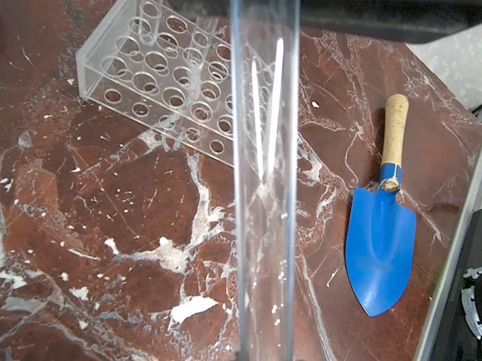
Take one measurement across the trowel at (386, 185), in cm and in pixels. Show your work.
True size ≈ 20.8 cm
Edge pixels: (372, 317), (396, 94)
Apparent size = √((396 - 372)² + (317 - 94)²) = 224 px
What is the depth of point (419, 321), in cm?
26.9
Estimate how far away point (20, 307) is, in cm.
16.8
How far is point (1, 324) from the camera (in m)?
0.162
